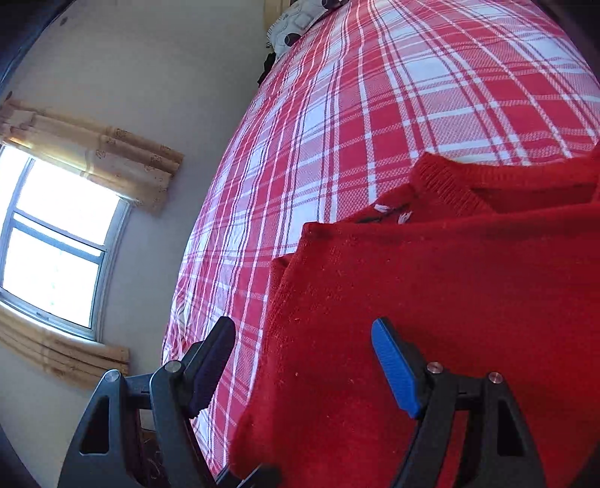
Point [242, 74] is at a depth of 135.0 cm.
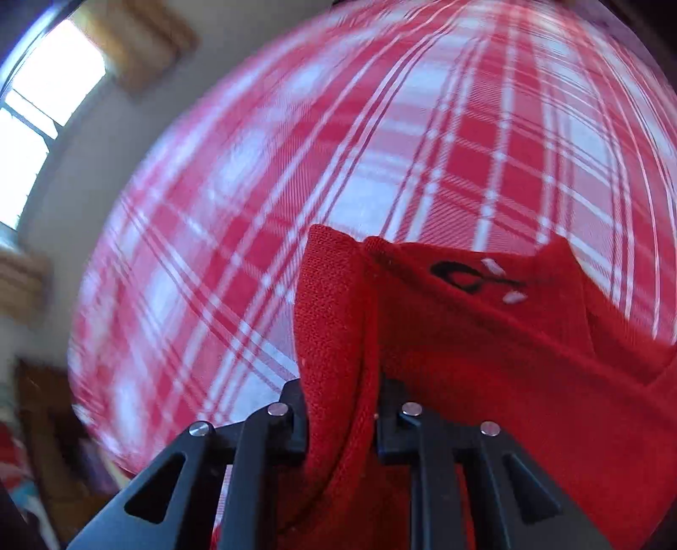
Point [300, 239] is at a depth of 19.1 cm.
